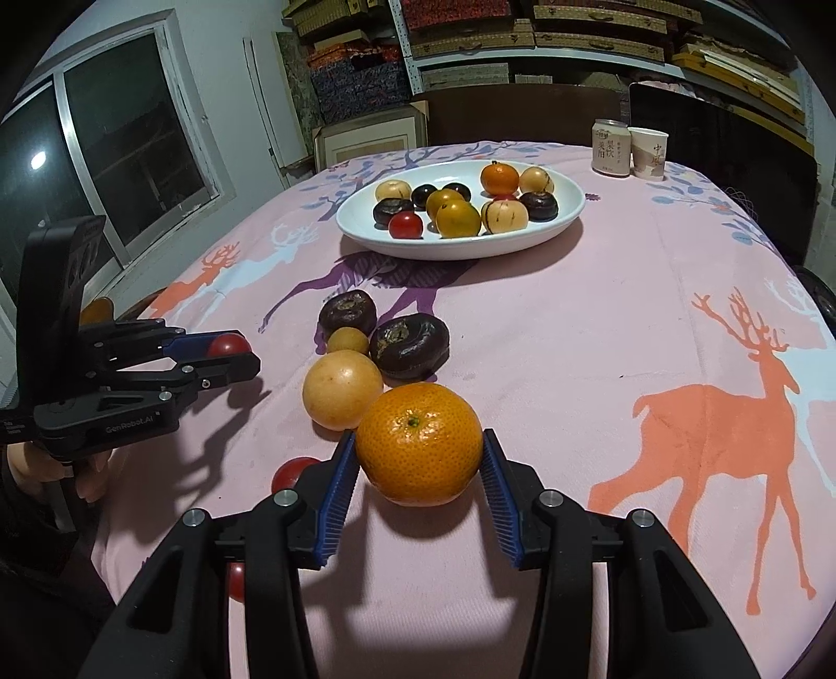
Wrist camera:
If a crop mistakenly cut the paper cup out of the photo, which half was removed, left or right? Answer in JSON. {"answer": "right"}
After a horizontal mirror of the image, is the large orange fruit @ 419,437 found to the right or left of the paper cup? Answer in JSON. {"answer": "right"}
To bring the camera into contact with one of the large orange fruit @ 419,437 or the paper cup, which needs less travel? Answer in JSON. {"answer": "the large orange fruit"}
